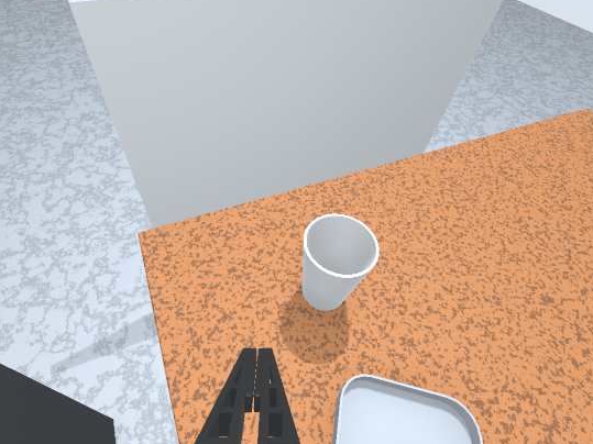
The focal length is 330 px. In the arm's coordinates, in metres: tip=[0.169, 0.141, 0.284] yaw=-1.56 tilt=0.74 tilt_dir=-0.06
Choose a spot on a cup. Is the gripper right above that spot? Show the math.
Cup: pixel (338, 255)
Where the gripper would land if lowered vertically: (252, 429)
Gap right in the picture ≈ 0.101 m
Gap up in the picture ≈ 0.177 m
Picture right, in the arm's axes = (cos(yaw), sin(yaw)) = (cos(-1.56), sin(-1.56)) = (0.011, -1.000)
Picture up, in the arm's axes = (-sin(yaw), cos(yaw)) = (1.000, 0.011)
Move = gap right × picture right + gap up × picture up = 0.101 × (0.011, -1.000) + 0.177 × (1.000, 0.011) = (0.178, -0.099) m
Goal = tip + move = (0.169, 0.141) + (0.178, -0.099) = (0.347, 0.042) m
Distance to move = √(0.178² + (-0.099)²) = 0.204 m
Lined up (within 0.02 m)? 0.204 ≥ 0.02, so no
